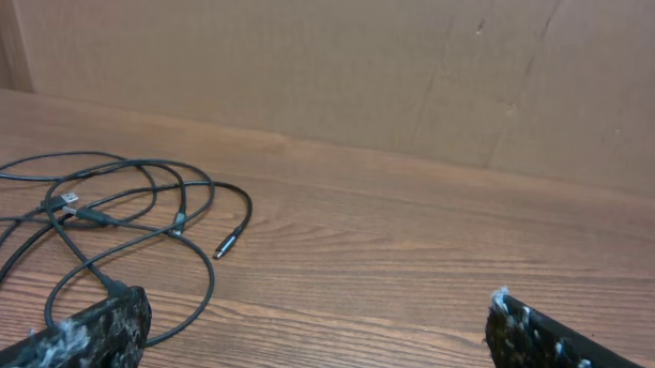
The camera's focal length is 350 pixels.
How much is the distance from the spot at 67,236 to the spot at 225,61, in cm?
Approximately 36.5 cm.

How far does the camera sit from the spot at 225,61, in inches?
Approximately 22.3 in.

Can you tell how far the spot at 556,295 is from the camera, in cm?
Roughly 36.8 cm from the viewpoint.

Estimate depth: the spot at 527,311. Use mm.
It's roughly 80 mm from the lens.

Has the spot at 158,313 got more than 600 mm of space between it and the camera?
no

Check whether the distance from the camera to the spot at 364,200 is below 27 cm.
no

